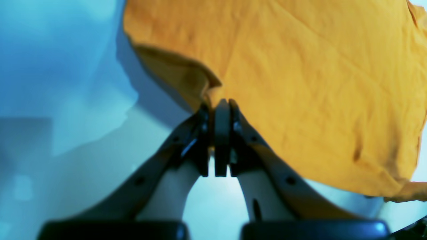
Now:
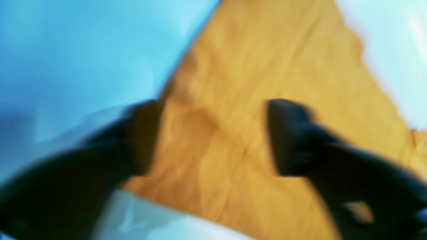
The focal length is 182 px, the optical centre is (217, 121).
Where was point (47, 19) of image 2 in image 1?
out of view
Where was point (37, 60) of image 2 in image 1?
out of view
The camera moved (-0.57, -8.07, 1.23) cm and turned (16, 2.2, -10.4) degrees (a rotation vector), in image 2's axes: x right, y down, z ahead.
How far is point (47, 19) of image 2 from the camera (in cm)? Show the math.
Match in image 1: out of view, so can't triangulate
Depth by eye ≈ 12.2 cm
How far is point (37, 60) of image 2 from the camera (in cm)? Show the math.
Match in image 1: out of view, so can't triangulate
Depth by eye ≈ 12.0 cm
